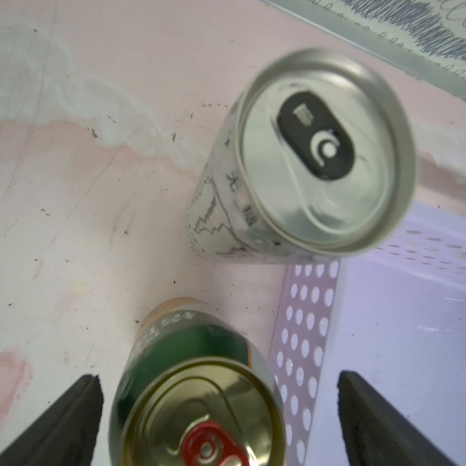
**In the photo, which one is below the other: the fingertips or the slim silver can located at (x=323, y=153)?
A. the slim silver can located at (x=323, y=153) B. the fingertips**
B.

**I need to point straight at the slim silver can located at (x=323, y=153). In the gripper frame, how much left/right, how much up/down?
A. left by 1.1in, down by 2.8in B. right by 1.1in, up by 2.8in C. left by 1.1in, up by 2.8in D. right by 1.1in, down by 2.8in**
B.

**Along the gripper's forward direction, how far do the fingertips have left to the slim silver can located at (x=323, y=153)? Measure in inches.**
0.6in

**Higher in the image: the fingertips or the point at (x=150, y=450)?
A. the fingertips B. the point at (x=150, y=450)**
A.

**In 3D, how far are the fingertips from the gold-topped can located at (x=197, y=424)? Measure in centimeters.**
1.2cm

